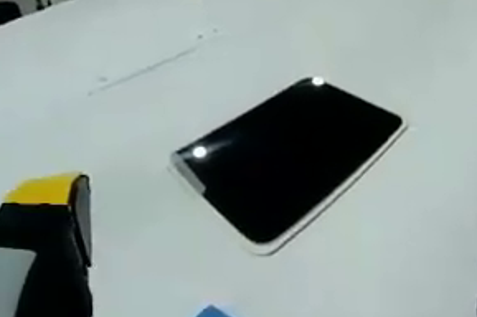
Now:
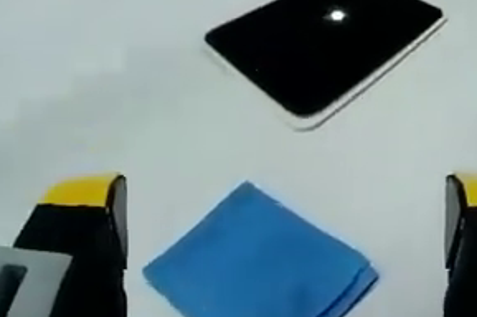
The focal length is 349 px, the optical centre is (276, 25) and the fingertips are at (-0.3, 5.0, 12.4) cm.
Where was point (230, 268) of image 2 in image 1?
out of view
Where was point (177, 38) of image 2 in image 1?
[146, 155]
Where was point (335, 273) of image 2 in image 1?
out of view
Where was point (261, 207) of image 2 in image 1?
out of view
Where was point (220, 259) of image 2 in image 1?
out of view
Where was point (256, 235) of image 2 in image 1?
out of view
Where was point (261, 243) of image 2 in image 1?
out of view
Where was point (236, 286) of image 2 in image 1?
out of view
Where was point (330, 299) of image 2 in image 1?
out of view
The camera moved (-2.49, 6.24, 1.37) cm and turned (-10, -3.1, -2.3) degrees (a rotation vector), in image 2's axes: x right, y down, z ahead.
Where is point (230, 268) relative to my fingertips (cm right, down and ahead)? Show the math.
Match in image 1: out of view, so can't triangulate
Depth ≈ 15.8 cm
Right of the camera ≈ -2.5 cm
Down from the camera ≈ 13.4 cm
Offset = (right, down, depth) − fingertips = (-2.5, 13.4, 15.8) − (-0.3, 5.0, 12.4) = (-2.2, 8.4, 3.4) cm
Between the fingers? no
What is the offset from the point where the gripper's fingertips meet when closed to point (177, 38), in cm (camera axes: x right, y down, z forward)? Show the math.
Match in image 1: (146, 155)
Lens distortion: too large to triangulate
Depth ≈ 36.9 cm
Right of the camera ≈ -10.7 cm
Down from the camera ≈ 1.4 cm
Offset = (right, down, depth) − fingertips = (-10.7, 1.4, 36.9) − (-0.3, 5.0, 12.4) = (-10.4, -3.6, 24.5) cm
Between the fingers? no
